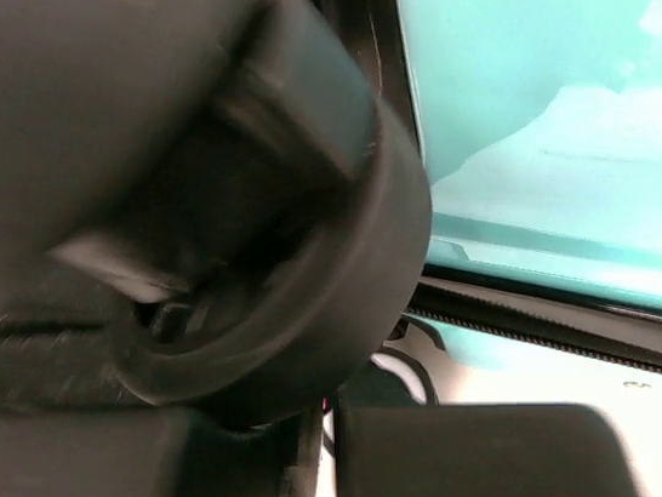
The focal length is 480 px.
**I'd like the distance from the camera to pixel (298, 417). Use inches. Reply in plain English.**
Pixel (298, 417) appears at a camera distance of 3.0 inches.

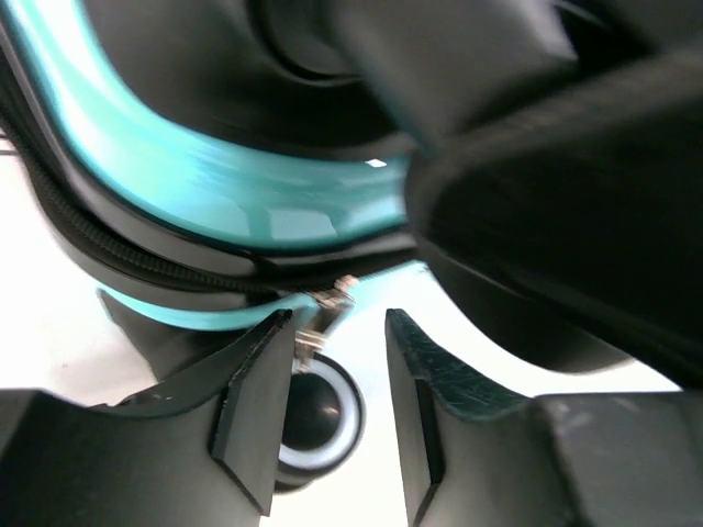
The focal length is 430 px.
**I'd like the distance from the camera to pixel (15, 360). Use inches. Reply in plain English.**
Pixel (15, 360) appears at a camera distance of 7.6 inches.

